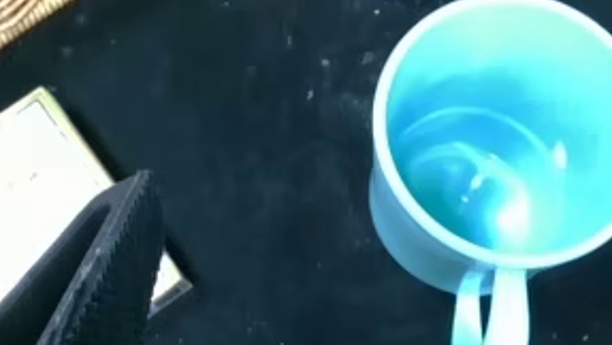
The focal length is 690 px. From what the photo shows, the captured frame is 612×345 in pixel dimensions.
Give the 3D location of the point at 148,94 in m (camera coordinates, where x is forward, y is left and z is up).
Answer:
(0.295, 0.065, 0.032)

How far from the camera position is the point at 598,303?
0.254 m

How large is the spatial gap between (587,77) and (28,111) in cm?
20.5

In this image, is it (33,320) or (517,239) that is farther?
(517,239)

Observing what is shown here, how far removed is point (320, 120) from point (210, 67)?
0.053 m

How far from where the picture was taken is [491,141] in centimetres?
25.6

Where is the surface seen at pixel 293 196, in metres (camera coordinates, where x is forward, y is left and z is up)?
(0.278, 0.005, -0.010)

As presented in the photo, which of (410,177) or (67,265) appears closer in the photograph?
(67,265)

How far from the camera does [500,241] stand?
0.855 feet

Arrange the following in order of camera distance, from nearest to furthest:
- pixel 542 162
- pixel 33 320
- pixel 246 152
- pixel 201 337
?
pixel 33 320 < pixel 542 162 < pixel 201 337 < pixel 246 152

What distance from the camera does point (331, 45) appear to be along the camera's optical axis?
29.7 cm

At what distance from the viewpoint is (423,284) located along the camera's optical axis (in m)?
0.263

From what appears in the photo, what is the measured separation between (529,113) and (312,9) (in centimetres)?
11.3

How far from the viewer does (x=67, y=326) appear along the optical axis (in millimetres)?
79

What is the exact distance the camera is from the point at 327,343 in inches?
10.18

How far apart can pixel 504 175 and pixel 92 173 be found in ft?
0.516

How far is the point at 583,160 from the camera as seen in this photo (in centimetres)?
21.4

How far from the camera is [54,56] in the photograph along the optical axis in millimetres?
302

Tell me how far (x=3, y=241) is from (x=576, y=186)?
0.205m

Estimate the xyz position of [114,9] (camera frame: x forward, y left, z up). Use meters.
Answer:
(0.307, 0.082, 0.070)

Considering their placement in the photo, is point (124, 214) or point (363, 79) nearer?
point (124, 214)

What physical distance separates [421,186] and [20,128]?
156mm

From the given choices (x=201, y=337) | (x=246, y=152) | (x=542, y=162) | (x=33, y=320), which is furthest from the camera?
(x=246, y=152)
